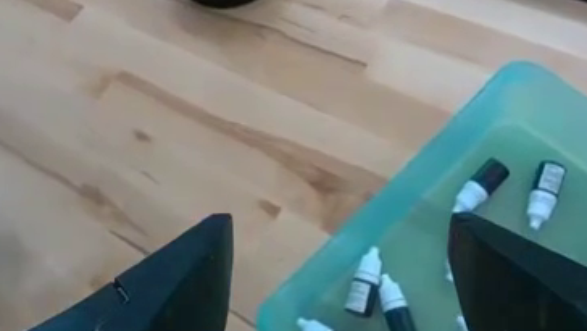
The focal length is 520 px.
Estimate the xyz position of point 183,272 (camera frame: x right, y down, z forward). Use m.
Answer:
(-0.016, 0.015, 0.077)

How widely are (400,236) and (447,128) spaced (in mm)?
90

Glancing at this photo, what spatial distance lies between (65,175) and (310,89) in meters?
0.237

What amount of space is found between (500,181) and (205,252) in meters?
0.338

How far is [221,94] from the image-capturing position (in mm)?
479

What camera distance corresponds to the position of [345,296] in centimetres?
38.3

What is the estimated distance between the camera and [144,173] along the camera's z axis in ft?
1.524

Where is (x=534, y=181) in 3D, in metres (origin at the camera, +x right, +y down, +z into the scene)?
(0.174, 0.011, 0.374)

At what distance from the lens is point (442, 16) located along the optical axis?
0.457m

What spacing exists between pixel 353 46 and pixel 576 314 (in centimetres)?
41.8

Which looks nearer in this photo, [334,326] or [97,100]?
[334,326]

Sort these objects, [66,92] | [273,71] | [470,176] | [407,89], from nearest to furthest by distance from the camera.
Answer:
[470,176], [407,89], [273,71], [66,92]

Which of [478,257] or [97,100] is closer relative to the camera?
[478,257]

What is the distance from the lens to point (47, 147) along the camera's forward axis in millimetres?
501

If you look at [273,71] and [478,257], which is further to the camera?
[273,71]

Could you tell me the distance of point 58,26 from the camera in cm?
56.3

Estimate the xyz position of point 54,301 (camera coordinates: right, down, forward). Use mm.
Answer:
(-196, 111, 435)

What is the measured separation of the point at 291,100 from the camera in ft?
1.507

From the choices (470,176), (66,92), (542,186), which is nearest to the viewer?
(542,186)

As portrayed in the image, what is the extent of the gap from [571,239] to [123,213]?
351 millimetres

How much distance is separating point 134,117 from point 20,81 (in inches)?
5.90

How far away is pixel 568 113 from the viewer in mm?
356

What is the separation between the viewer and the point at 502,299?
8.8 cm
